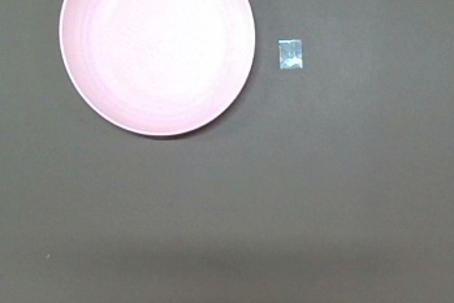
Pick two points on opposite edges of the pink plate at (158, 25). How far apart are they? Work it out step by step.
Real size ≈ 19.7 cm
Opposite edges: (60, 35), (254, 35)
Size in pixels = 254 - 60 = 194 px
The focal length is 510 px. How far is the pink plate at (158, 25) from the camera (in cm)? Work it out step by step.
Depth = focal length * real size / size in pixels = 510 * 19.7 / 194 = 51.8 cm
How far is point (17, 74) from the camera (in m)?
0.535
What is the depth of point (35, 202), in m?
0.555
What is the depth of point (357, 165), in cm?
55.6
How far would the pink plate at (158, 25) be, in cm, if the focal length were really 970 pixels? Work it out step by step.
Depth = focal length * real size / size in pixels = 970 * 19.7 / 194 = 98.5 cm
